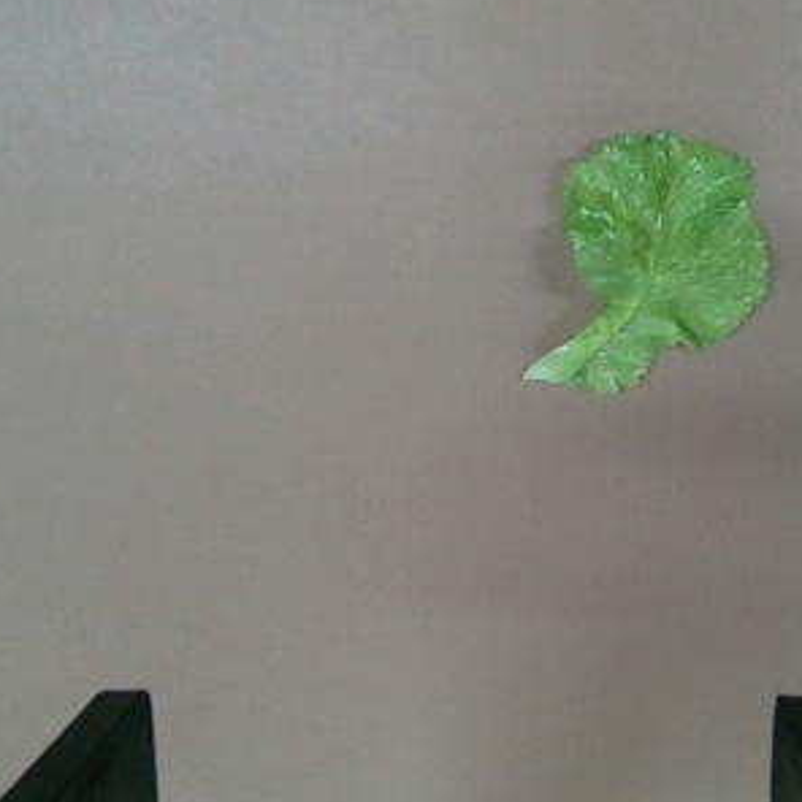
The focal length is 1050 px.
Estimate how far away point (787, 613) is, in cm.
66.0
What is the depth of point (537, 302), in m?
0.615
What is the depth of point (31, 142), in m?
0.592
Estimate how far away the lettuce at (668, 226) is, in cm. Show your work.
Actual span ≈ 14.2 cm
Endpoints: (636, 382), (686, 140)
Apparent span = √((686 - 636)² + (382 - 140)²) = 247 px
Distance from the camera = focal length · actual span / apparent span = 1050 · 14.2 / 247 = 60.4 cm
